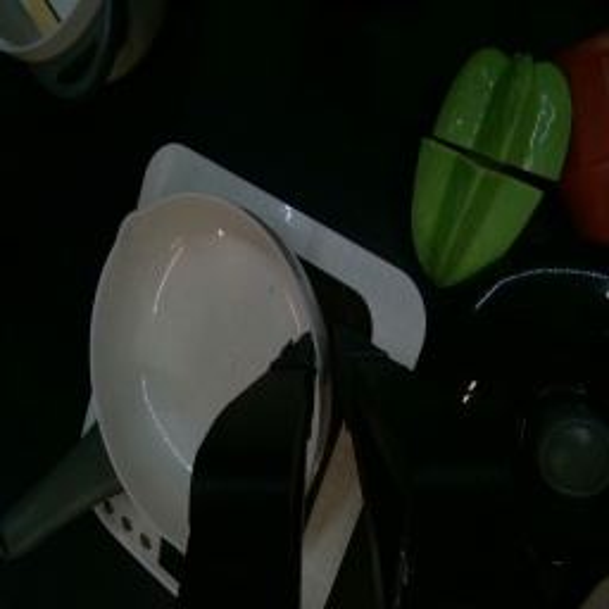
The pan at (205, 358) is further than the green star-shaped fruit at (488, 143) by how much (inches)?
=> Around 1.2 inches deeper.
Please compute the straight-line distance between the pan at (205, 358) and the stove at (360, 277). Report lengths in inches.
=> It comes to 3.0 inches.
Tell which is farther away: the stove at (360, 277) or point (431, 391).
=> It's the stove at (360, 277).
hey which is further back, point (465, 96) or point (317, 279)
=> My answer is point (317, 279).
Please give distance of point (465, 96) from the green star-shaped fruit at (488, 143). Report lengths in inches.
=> They're about 0.7 inches apart.
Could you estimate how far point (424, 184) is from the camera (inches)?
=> Looks like 6.2 inches.
